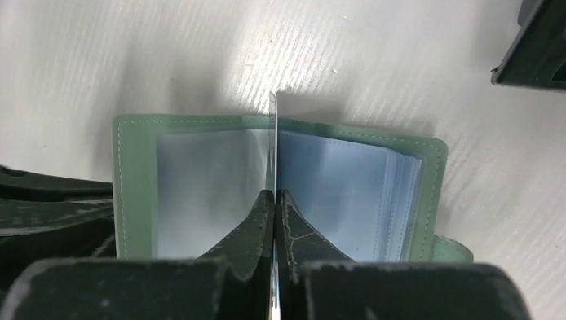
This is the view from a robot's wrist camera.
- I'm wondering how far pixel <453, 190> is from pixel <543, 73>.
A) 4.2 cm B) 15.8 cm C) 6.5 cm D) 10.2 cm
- C
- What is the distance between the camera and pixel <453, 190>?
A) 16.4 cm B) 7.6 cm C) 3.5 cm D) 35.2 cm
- A
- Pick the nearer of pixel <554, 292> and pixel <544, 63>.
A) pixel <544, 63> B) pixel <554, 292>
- A
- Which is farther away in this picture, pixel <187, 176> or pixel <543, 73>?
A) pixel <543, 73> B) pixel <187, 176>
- B
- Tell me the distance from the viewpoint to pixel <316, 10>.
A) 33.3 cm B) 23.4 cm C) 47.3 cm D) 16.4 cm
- D
